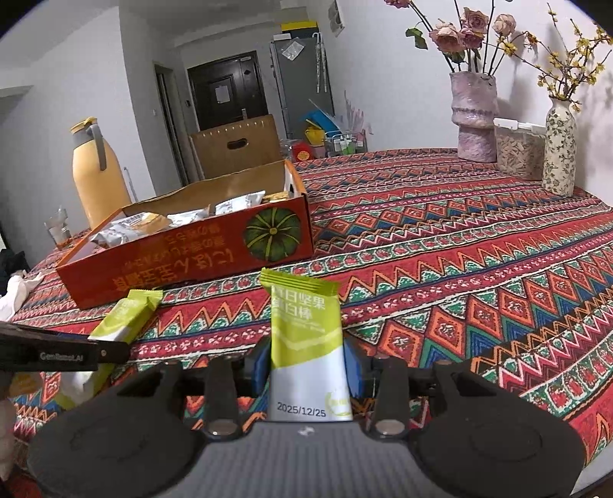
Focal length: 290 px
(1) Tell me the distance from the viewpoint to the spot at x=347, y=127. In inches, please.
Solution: The depth is 91.7 in.
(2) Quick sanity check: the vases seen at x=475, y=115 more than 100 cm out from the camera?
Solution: nope
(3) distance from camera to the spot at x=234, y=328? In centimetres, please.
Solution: Estimated at 22.7 cm.
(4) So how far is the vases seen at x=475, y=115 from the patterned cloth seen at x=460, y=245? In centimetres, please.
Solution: ~48.9 cm
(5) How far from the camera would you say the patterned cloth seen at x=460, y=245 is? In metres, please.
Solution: Estimated at 0.276 m.
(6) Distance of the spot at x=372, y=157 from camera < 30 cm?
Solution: nope
